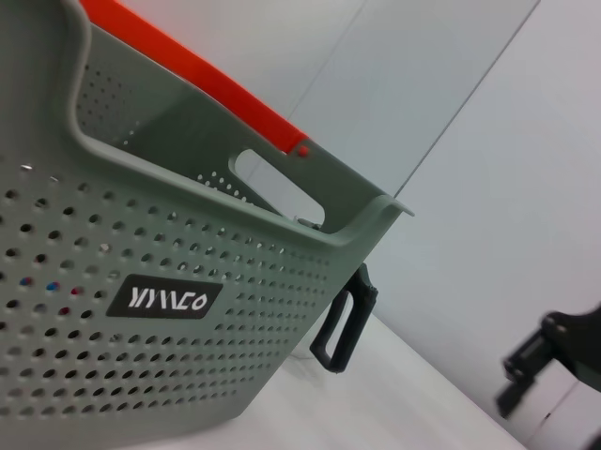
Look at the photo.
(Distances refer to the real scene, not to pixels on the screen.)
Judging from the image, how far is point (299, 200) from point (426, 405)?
11.8 inches
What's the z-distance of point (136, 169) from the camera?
7.6 inches
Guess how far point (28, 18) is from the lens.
5.9 inches
